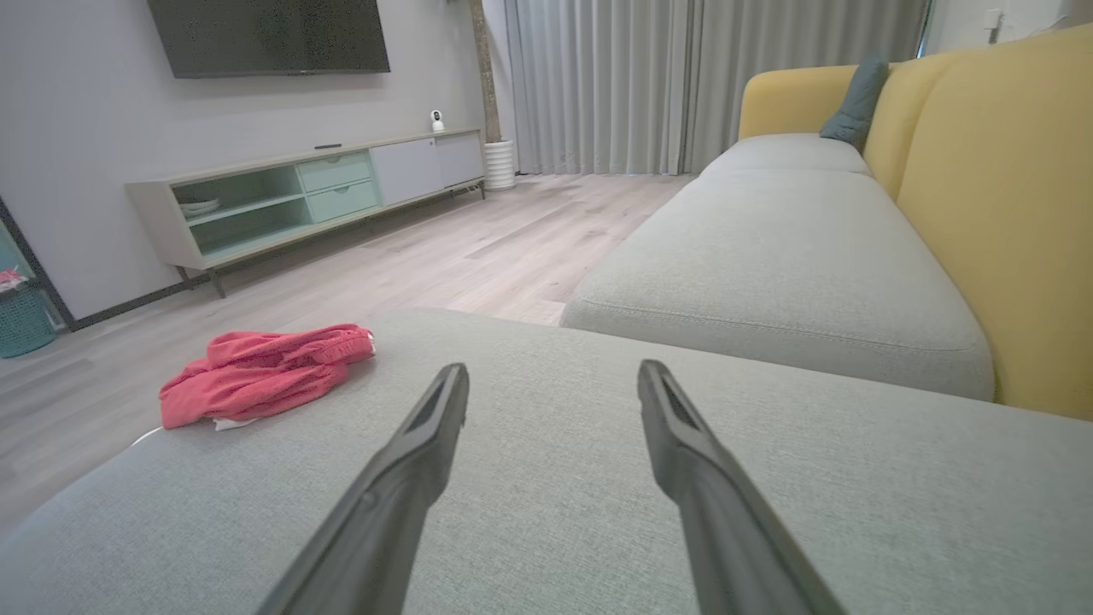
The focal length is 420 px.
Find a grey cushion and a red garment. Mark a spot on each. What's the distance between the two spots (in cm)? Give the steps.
Grey cushion: pixel (927, 488), depth ≈ 24.9 cm
Red garment: pixel (263, 372), depth ≈ 39.4 cm
Difference in the image plane ≈ 50.7 cm
Depth difference = 39.4 - 24.9 = 14.5 cm
Total distance = √(difference in the image plane² + depth difference²) = √(50.7² + 14.5²) = 52.7 cm
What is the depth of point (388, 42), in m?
2.678
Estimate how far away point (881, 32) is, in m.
2.585
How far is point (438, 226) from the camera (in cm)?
260.0
